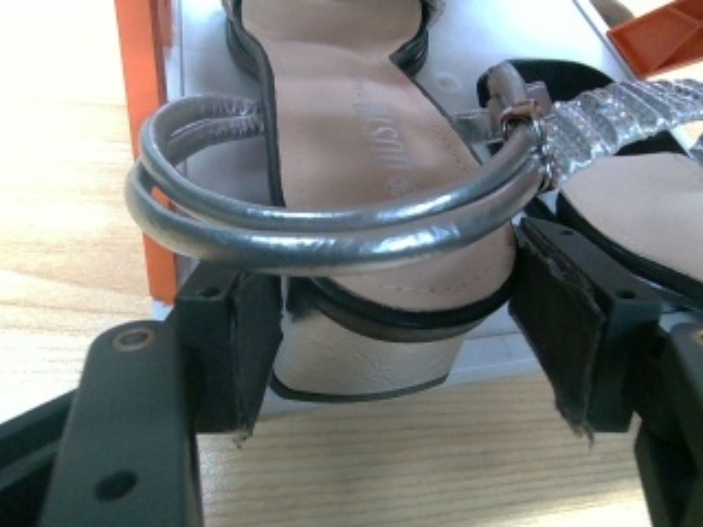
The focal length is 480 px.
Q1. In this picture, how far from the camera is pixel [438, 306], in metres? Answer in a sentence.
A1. Pixel [438, 306] has a depth from the camera of 0.082 metres.

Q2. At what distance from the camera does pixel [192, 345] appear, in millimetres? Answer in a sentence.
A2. The camera sees pixel [192, 345] at a depth of 76 millimetres.

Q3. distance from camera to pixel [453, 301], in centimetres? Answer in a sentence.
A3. The z-distance from the camera to pixel [453, 301] is 8.3 centimetres.

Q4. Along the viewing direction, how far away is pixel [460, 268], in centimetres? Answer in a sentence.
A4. Pixel [460, 268] lies at roughly 8.7 centimetres from the camera.

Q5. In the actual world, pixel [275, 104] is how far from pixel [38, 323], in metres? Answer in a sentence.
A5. Pixel [38, 323] lies at a distance from pixel [275, 104] of about 0.089 metres.

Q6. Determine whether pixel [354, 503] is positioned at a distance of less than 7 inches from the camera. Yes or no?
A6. Yes

